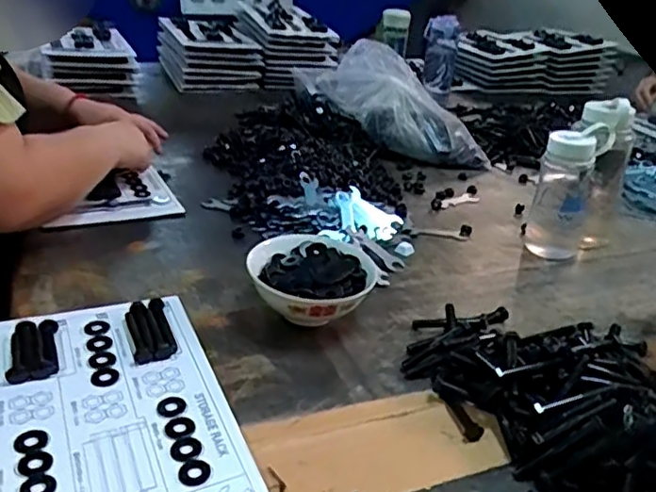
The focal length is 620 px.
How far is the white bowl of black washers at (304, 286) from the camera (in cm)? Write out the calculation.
Edge pixels: (246, 268), (378, 268)
True size ≈ 14.5 cm
Size in pixels = 378 - 246 = 132 px
Distance = focal length · true size / size in pixels = 620 · 14.5 / 132 = 68.1 cm
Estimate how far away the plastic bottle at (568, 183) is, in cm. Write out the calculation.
Edge pixels: (596, 123), (551, 260)
True size ≈ 20.2 cm
Size in pixels = √((596 - 551)² + (260 - 123)²) = 144 px
Distance = focal length · true size / size in pixels = 620 · 20.2 / 144 = 87.0 cm
